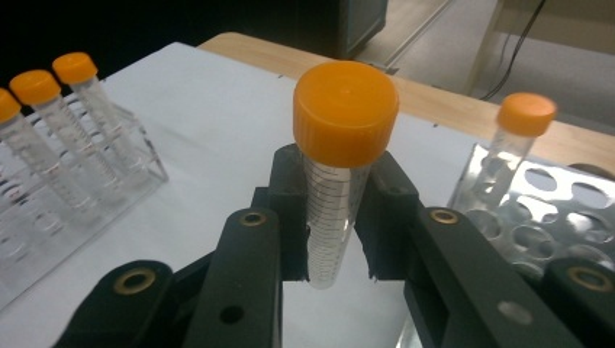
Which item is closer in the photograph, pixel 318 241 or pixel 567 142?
pixel 318 241

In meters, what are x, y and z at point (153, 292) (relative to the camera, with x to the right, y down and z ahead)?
(-0.026, 0.020, 0.054)

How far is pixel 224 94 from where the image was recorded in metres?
0.381

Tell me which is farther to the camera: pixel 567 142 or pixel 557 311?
pixel 567 142

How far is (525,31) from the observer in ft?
3.739

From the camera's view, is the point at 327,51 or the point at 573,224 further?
the point at 327,51

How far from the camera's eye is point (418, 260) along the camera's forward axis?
2.95 inches

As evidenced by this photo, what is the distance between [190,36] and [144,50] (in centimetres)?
23.9

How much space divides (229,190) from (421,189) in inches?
6.58

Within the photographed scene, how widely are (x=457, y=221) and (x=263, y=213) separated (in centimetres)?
4.5

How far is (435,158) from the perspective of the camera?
296 millimetres

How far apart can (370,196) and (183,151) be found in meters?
0.273

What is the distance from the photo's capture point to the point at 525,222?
0.162 m

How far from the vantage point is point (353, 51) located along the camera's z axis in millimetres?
1670

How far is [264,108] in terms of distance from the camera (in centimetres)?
36.0

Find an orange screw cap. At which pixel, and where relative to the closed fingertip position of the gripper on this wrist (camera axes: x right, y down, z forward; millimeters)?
(341,164), offset (-2, -8, -50)

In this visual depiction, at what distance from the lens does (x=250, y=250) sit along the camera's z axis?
0.202ft

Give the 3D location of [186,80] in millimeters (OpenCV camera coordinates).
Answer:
(-156, -121, 405)
